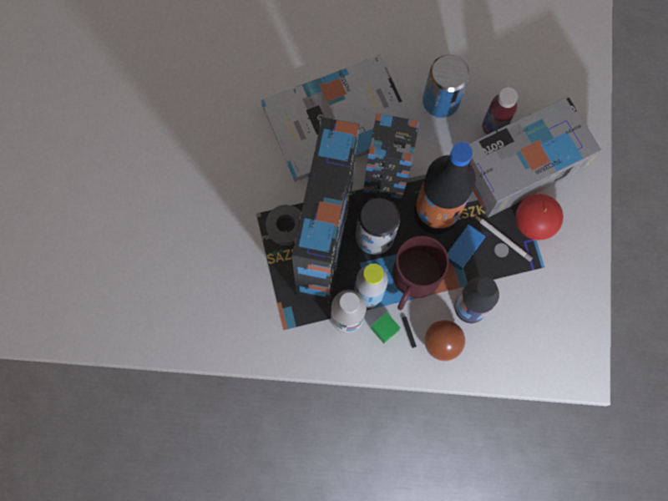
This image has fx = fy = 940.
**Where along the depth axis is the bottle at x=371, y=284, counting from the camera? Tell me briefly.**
Somewhere near 1.44 m.

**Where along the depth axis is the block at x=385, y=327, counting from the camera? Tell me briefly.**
Somewhere near 1.53 m.

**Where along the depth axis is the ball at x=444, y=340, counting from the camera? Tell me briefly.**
Somewhere near 1.50 m.

